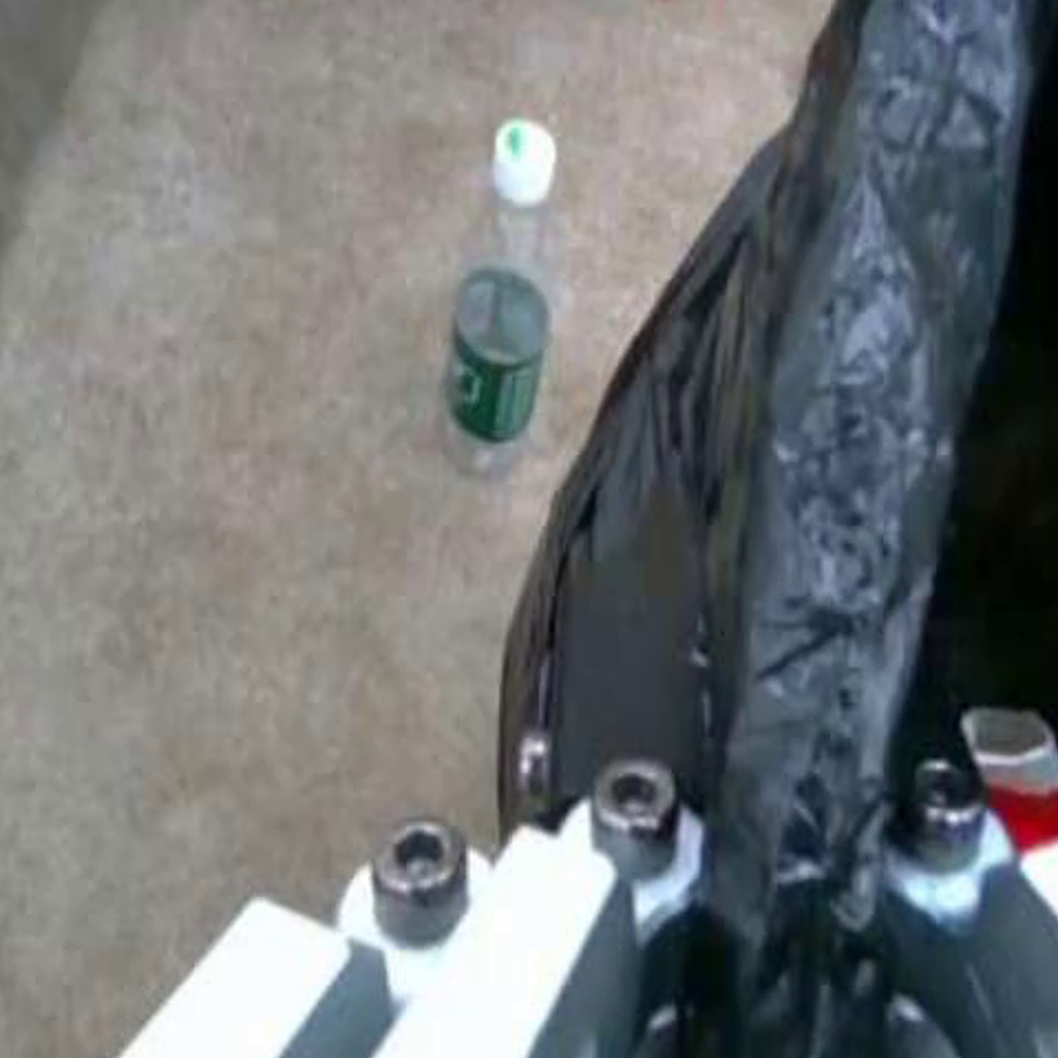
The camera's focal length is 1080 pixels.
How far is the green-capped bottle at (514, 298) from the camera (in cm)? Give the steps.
Physical size ~ 5.3 cm
Endpoints: (458, 289), (552, 305)
Size in the image = sqrt((552 - 458)**2 + (305 - 289)**2) = 95 px
Distance from the camera = focal length * physical size / size in the image = 1080 * 5.3 / 95 = 60.3 cm
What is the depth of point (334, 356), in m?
0.69
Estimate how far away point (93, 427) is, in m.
0.62
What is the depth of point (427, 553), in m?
0.65
